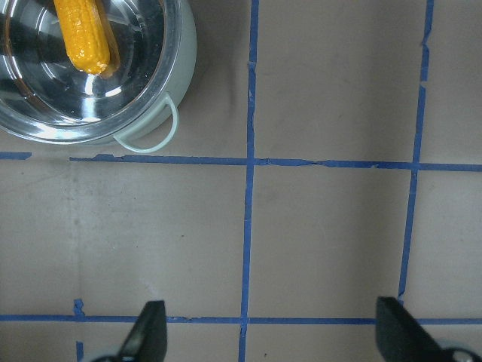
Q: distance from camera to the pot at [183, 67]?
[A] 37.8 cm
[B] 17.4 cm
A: A
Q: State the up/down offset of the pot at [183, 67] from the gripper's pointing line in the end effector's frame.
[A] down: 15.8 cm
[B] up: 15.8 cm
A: B
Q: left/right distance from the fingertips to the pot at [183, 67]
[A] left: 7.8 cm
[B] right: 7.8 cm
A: A
